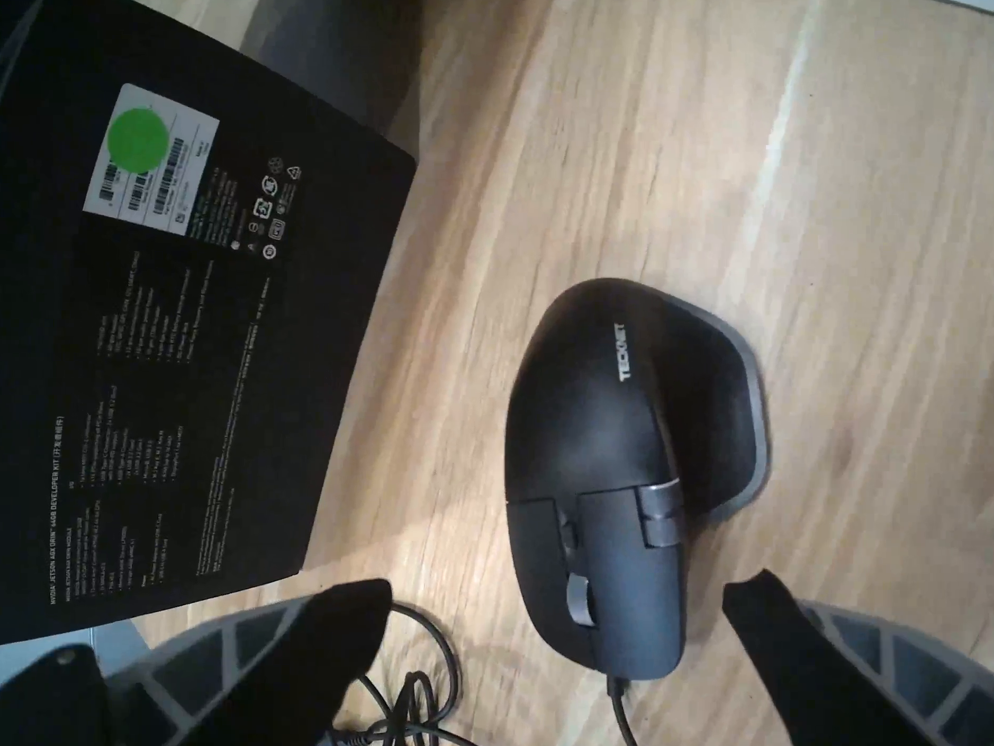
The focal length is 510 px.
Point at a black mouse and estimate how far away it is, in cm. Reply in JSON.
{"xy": [633, 428], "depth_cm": 12.9}
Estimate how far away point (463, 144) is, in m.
0.20
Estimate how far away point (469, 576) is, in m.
0.21
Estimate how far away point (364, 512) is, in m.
0.23
